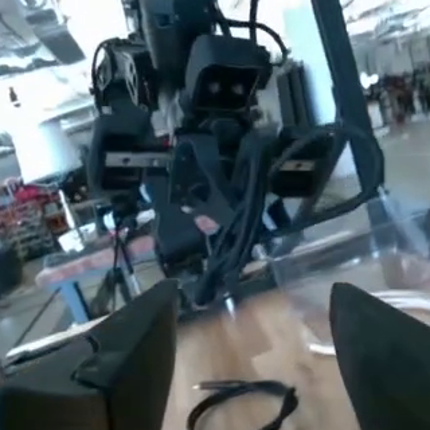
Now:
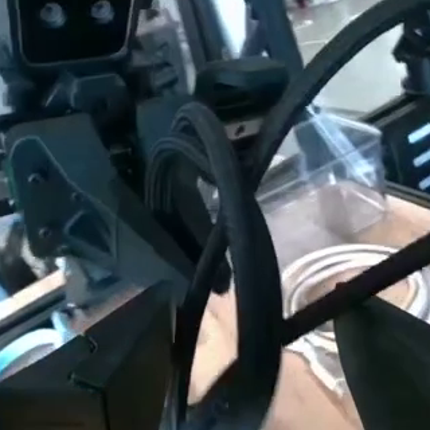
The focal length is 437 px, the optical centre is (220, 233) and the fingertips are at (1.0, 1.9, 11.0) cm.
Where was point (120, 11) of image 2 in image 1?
[246, 90]
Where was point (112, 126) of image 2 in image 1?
[227, 146]
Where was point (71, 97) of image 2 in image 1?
[211, 126]
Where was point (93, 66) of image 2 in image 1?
[226, 113]
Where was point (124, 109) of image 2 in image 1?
[235, 138]
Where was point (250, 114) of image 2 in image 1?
[307, 158]
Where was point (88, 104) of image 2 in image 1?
[218, 131]
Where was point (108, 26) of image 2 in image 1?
[239, 96]
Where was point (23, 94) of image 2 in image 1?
[189, 120]
